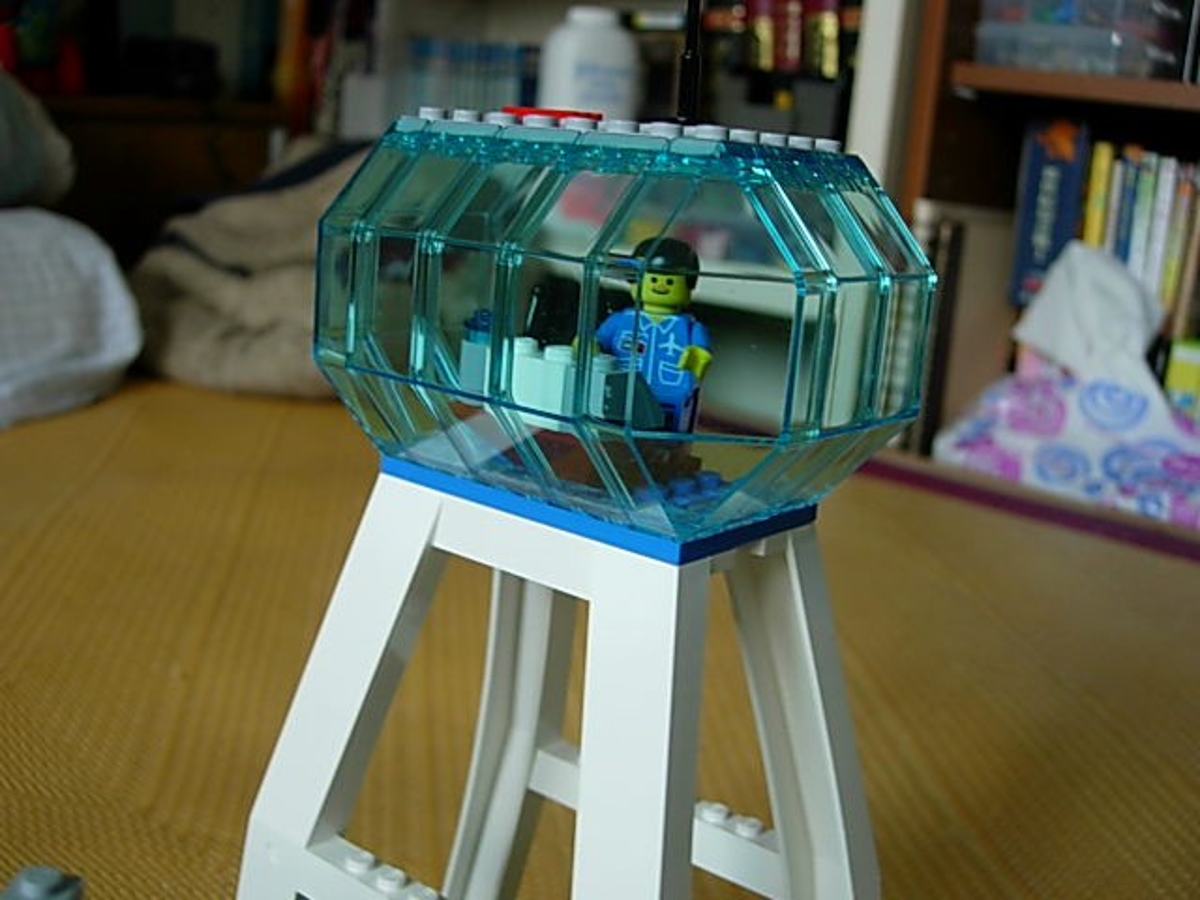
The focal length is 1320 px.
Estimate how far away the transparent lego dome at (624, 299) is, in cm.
21.4
